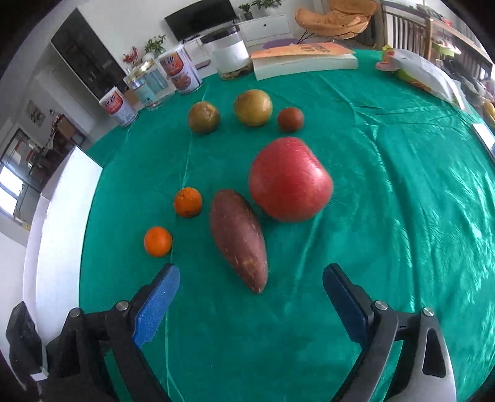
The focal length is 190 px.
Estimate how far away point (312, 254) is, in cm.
15.0
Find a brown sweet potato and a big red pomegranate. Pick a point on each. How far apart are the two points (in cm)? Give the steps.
Brown sweet potato: pixel (236, 228), depth ~ 14.2 cm
Big red pomegranate: pixel (289, 183), depth ~ 12.5 cm
Offset across the image ~ 4.8 cm
Depth offset = 14.2 - 12.5 = 1.7 cm
Distance = sqrt(offset across the image**2 + depth offset**2) = sqrt(4.8**2 + 1.7**2) = 5.1 cm
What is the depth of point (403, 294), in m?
0.108
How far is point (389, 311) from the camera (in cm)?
6.1
